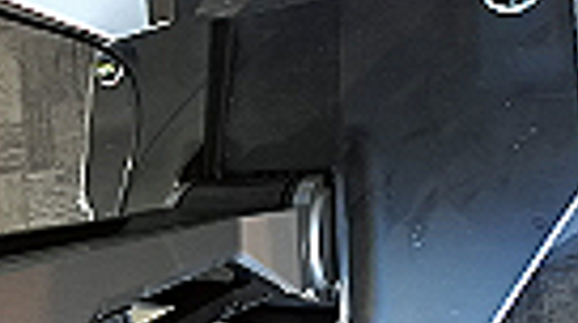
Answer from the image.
Measured from the camera, the surface at (490, 214) sits behind the surface at (265, 274) by 6.6cm.
The distance from the camera to the surface at (129, 257) is 18.2cm.
Looking through the camera, the surface at (218, 248) is about 24.3cm away.
The range from the camera to the surface at (23, 167) is 107.5cm.
Along the camera's viewing axis, the surface at (172, 248) is 20.7cm out.
